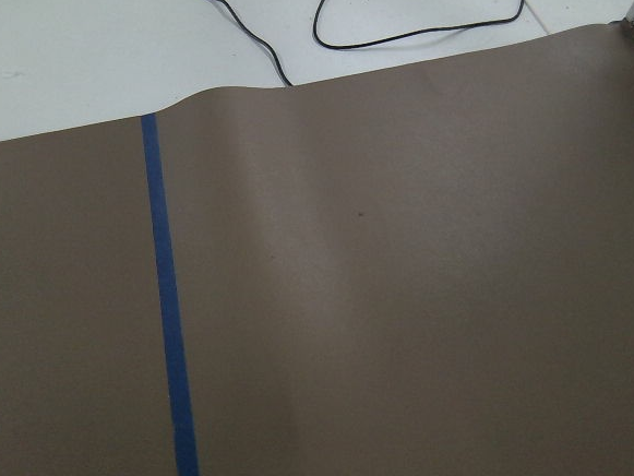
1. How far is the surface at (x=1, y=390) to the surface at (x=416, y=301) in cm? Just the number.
22.2
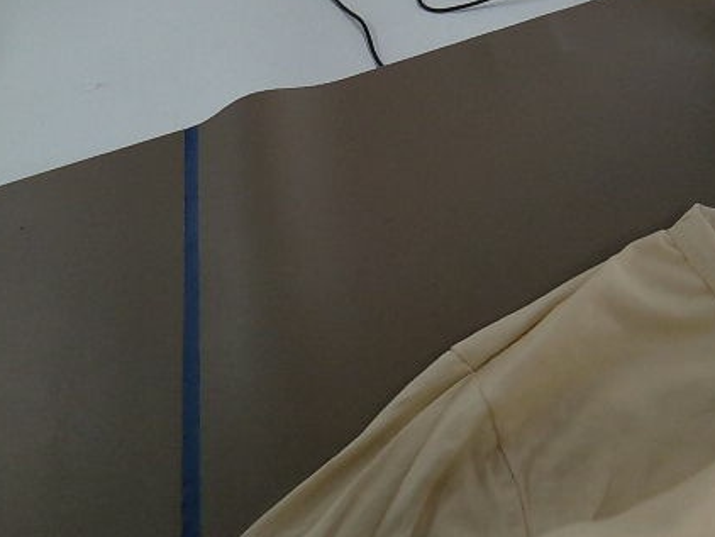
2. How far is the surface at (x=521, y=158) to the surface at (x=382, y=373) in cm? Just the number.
14.2
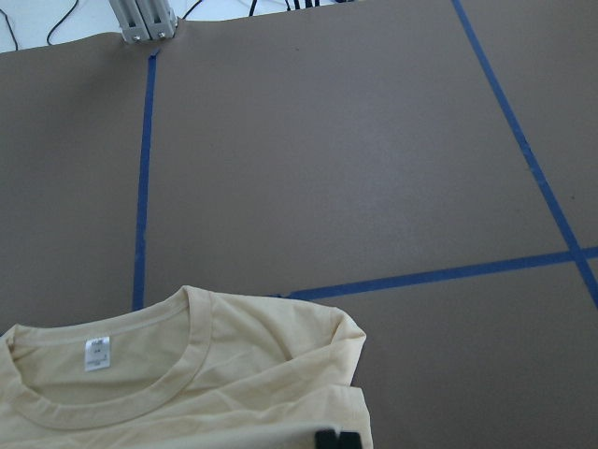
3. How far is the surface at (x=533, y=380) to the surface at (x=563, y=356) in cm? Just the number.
3.3
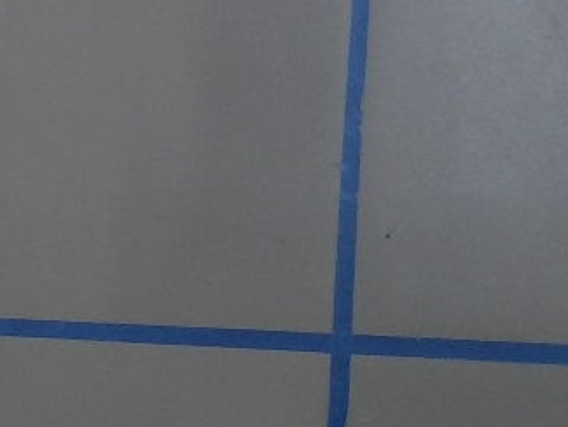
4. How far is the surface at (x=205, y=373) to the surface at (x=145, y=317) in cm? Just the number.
4.4
